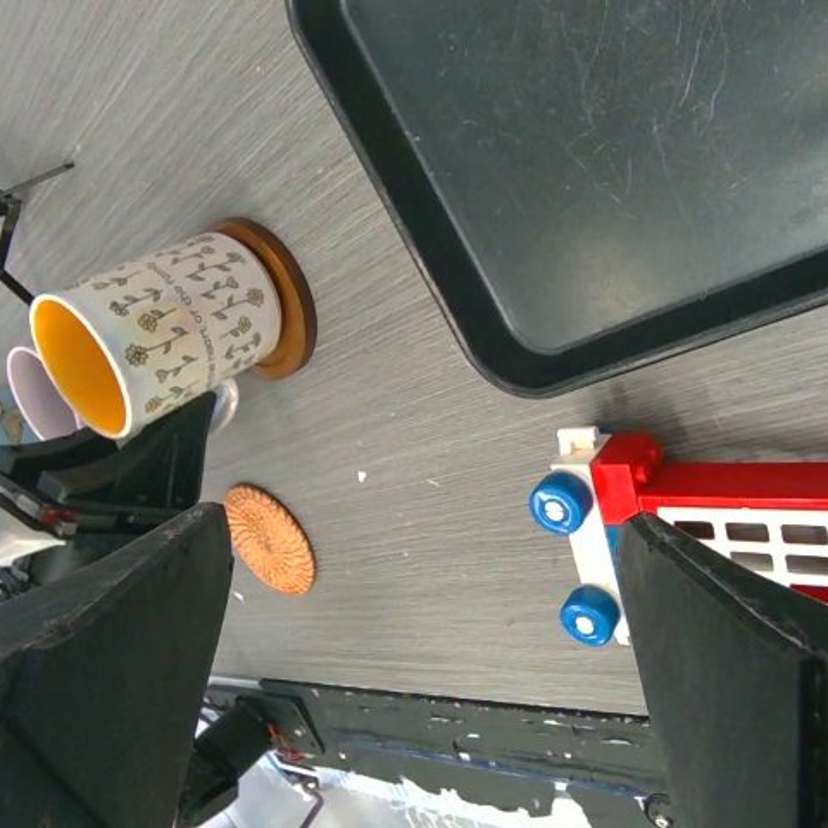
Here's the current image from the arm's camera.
How much does the wrist need to advance for the fingertips to be even with the black tray at <663, 168>?
=> 7.5 inches
Give the lateral move that would center the gripper on the black tray at <663, 168>.
=> 3.8 inches right
